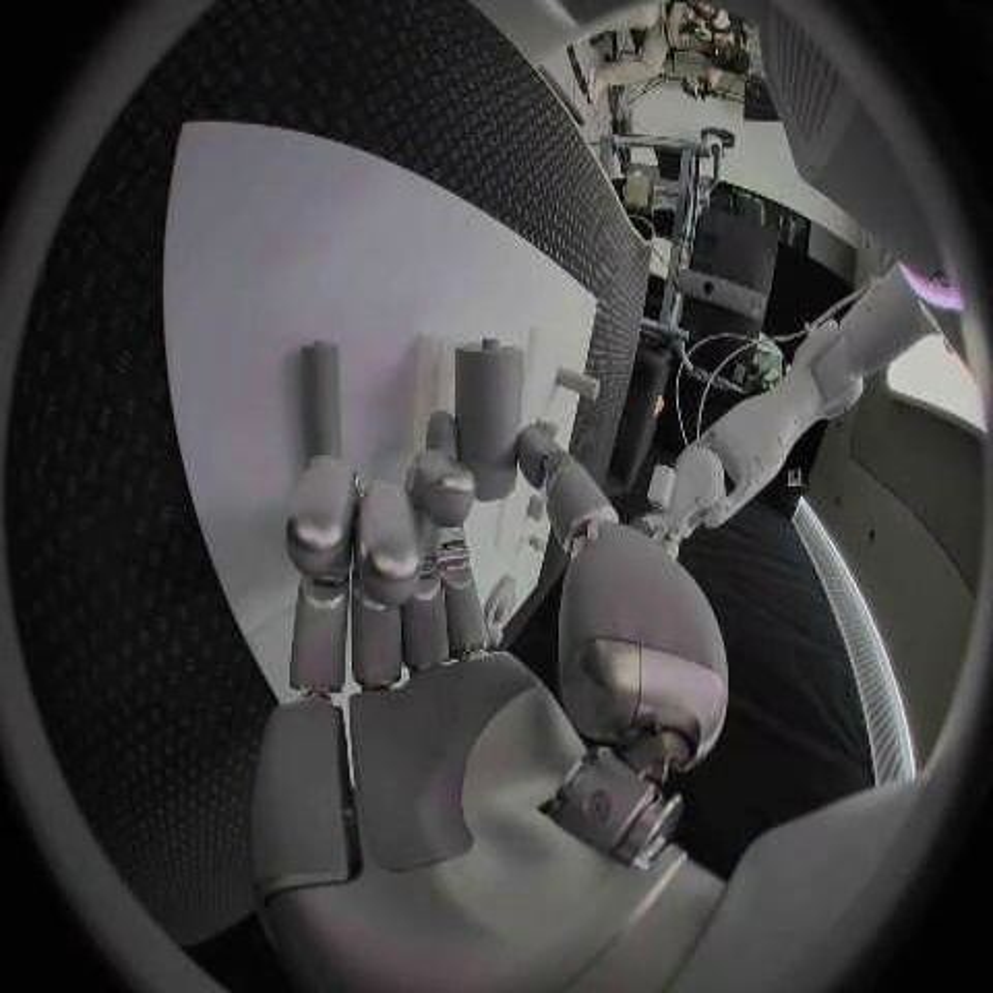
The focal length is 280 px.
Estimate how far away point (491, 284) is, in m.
0.156
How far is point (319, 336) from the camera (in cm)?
9.2
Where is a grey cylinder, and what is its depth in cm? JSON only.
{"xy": [491, 373], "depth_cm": 12.3}
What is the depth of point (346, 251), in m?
0.087
